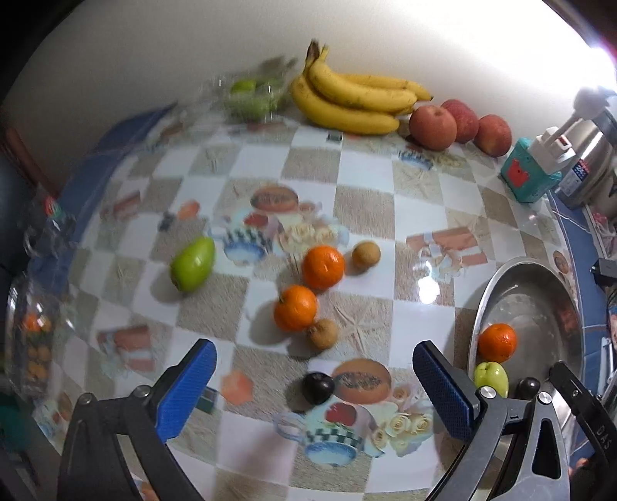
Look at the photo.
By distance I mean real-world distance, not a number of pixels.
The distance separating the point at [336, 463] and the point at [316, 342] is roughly 11 cm.
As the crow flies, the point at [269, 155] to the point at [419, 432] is 35 cm.
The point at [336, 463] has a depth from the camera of 15 cm.
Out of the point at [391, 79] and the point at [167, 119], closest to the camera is the point at [391, 79].
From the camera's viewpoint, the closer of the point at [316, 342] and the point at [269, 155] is the point at [316, 342].
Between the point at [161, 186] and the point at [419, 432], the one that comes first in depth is the point at [419, 432].
